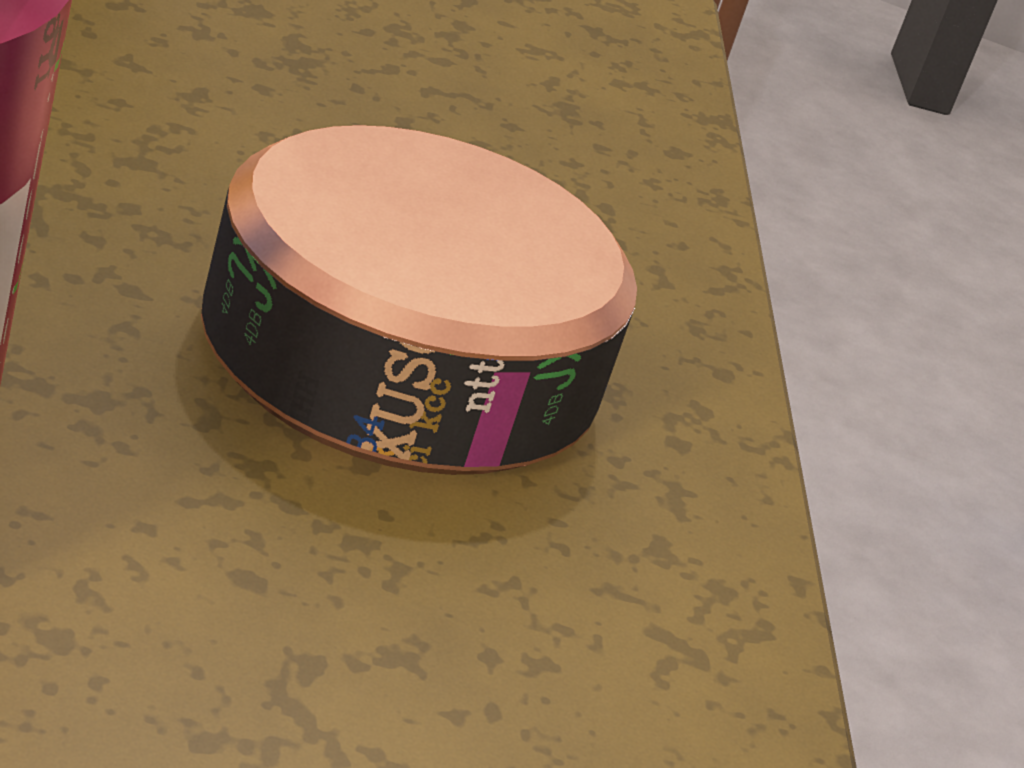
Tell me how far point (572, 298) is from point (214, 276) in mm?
72

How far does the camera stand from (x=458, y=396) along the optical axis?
42.2 cm

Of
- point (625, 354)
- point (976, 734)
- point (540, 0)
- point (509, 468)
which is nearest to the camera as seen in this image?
point (509, 468)

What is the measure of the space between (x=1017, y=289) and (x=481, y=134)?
1982mm

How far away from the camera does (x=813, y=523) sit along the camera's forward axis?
76.77 inches

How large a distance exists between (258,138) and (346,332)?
13.2 cm

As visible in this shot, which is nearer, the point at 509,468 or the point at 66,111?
the point at 509,468

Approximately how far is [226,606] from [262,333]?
6.4 centimetres

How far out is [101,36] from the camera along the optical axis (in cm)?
55.8

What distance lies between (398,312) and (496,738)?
85 mm

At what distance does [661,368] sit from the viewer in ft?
1.625

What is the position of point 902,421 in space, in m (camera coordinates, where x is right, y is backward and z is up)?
(0.375, -2.147, -0.036)

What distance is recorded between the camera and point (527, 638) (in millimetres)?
400

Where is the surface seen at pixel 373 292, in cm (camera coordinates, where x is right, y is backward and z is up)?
(-2.6, -41.7, 1.7)

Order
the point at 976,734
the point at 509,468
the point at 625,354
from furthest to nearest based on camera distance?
the point at 976,734 > the point at 625,354 > the point at 509,468

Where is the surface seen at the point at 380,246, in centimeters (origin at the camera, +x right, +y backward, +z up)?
(-2.5, -43.3, 2.7)

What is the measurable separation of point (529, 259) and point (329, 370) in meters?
0.050

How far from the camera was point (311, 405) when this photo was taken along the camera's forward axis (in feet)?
1.399

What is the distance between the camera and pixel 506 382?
0.423 m

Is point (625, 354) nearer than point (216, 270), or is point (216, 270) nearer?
point (216, 270)

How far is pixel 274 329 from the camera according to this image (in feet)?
1.394

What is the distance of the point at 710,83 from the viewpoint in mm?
641
